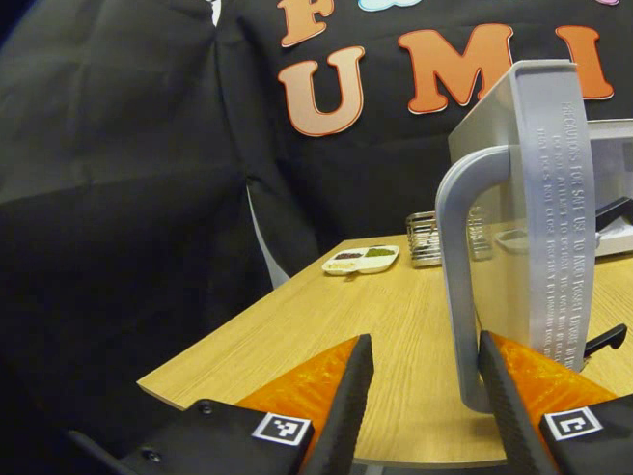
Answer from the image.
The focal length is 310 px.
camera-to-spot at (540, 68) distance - 7.6 centimeters
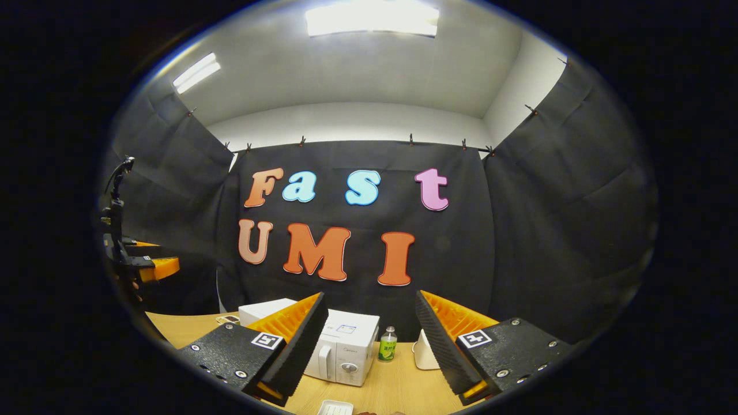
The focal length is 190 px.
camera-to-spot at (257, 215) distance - 97.6 centimeters
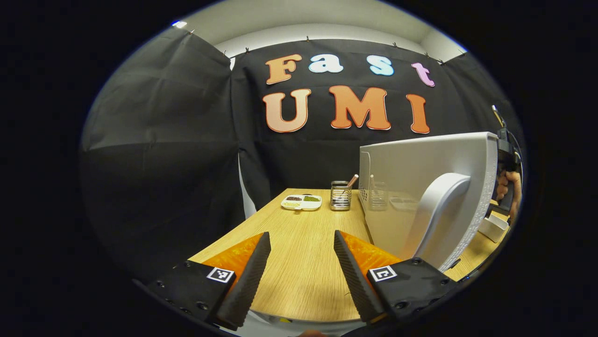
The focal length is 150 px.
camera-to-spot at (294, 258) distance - 26.3 centimeters
